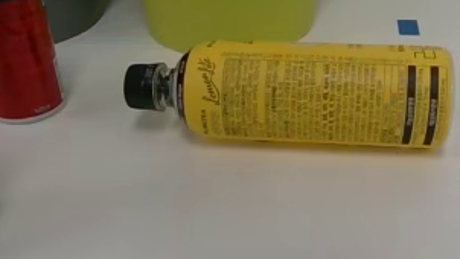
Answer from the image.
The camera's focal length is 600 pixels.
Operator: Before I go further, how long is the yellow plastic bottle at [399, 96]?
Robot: 205 mm
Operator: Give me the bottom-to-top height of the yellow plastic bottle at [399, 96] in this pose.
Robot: 64 mm
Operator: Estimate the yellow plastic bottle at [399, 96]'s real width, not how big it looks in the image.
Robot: 61 mm
